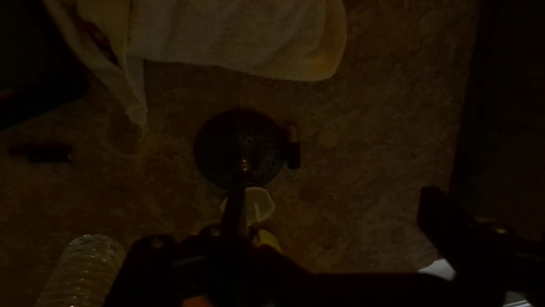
Check whether the camera can see a mottled brown tabletop. (yes/no) yes
Tell me the distance from the viewpoint to the spot at (420,60). (in cm) A rough figure will do. Leave out the unit. 32
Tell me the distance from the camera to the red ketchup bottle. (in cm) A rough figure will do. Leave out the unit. not in view
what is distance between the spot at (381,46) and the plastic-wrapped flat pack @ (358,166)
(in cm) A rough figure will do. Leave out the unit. can't see any plastic-wrapped flat pack
Where in the image can you see a rumpled white cloth? (237,39)
